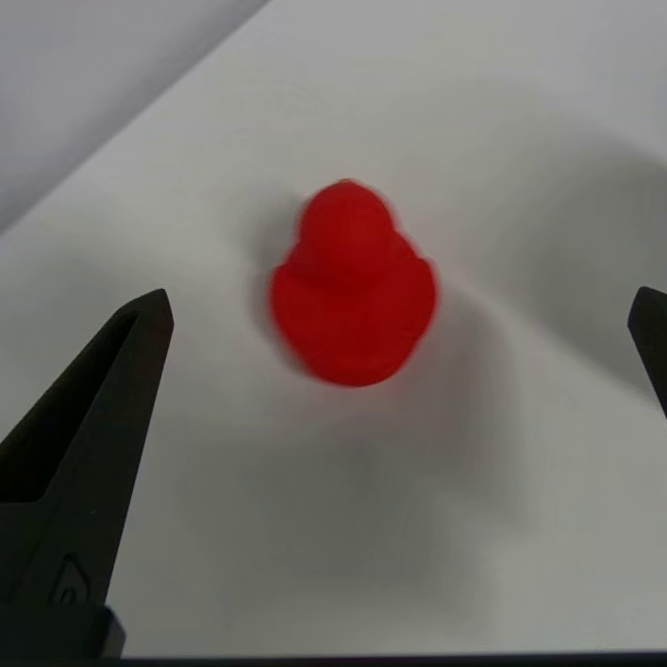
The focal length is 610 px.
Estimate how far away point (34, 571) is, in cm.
6.6
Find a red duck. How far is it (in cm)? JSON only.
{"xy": [354, 294], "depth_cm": 16.5}
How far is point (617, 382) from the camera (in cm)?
17.5
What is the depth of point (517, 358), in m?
0.18
